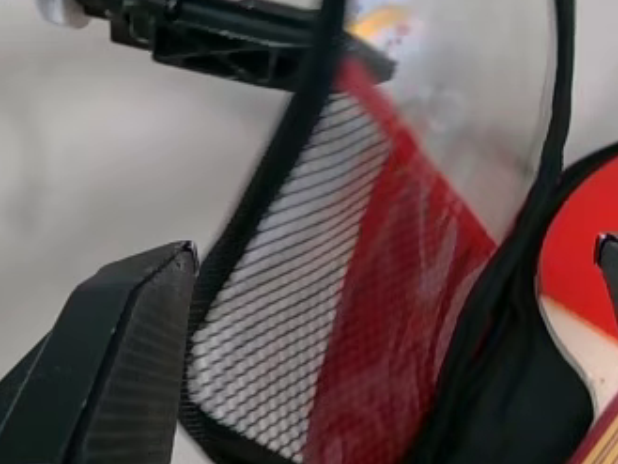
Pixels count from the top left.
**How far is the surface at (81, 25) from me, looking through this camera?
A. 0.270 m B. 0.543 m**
A

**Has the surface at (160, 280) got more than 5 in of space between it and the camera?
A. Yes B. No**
B

